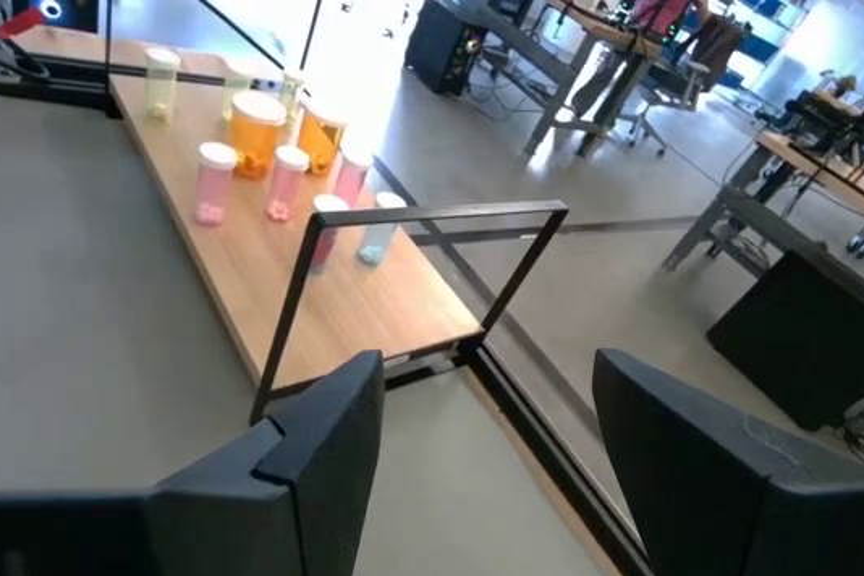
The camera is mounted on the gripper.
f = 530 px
Operator: Should a hand pushing the white cap located at <262, 107> toward the gripper rest on its left side, camera's view?
Robot: yes
Operator: Would lifting the white cap located at <262, 107> straight up in the picture leave it on the left side of the image?
Robot: yes
